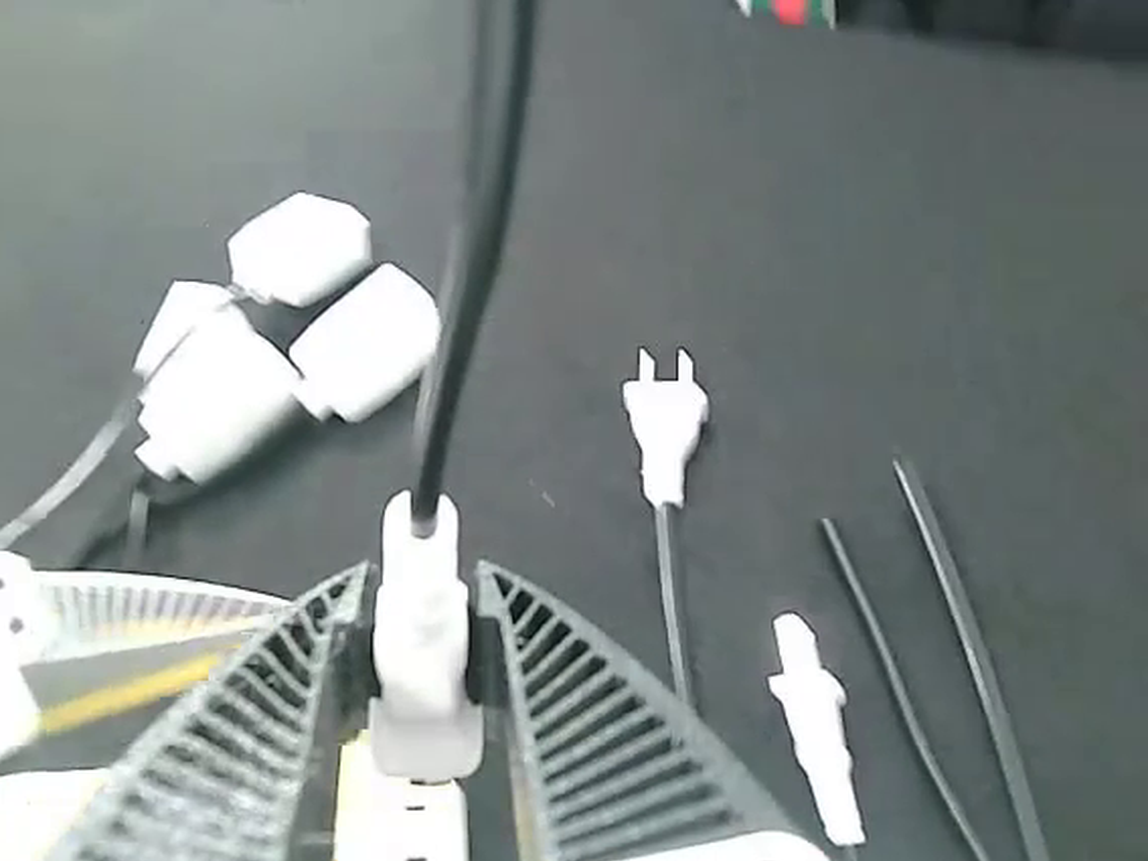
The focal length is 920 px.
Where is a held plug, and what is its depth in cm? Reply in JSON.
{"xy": [422, 659], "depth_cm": 12.0}
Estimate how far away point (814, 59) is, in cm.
39.2
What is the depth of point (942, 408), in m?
0.28
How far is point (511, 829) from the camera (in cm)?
23.5
